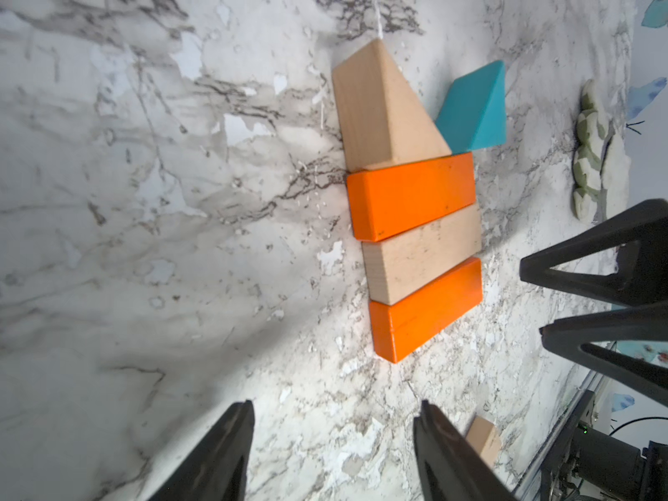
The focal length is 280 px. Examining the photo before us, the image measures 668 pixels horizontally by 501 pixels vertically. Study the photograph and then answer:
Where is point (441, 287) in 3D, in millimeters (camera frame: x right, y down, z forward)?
(60, 20, 157)

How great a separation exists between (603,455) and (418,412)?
0.369 meters

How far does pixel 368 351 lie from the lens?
0.145m

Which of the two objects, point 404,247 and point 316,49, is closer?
point 316,49

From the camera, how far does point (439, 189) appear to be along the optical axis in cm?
14.9

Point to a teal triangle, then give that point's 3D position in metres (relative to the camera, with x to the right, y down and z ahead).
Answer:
(475, 107), at (0.072, -0.068, 0.146)

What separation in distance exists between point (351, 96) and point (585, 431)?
1.692 feet

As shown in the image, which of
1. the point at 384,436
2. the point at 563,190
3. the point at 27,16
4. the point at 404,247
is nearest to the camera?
the point at 27,16

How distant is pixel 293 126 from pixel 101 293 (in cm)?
8.2

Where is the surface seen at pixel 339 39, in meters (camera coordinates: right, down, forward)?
(0.002, -0.084, 0.121)

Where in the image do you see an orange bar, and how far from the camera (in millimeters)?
[409, 195], 135 millimeters

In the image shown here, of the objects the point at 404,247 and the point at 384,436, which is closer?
the point at 404,247

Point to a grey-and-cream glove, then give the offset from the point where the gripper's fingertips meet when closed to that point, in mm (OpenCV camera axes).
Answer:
(594,151), offset (302, -159, 235)

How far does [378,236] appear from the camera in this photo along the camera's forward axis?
4.87 inches

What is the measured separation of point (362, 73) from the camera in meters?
0.108

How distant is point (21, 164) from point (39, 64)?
2.3 cm

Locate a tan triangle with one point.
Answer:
(377, 107)

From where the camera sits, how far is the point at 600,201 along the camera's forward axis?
370mm

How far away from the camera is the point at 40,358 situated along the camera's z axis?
72 mm

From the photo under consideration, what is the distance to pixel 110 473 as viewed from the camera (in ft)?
0.270

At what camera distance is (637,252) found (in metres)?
0.151

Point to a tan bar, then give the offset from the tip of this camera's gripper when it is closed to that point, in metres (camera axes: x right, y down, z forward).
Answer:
(420, 256), offset (0.045, -0.049, 0.050)
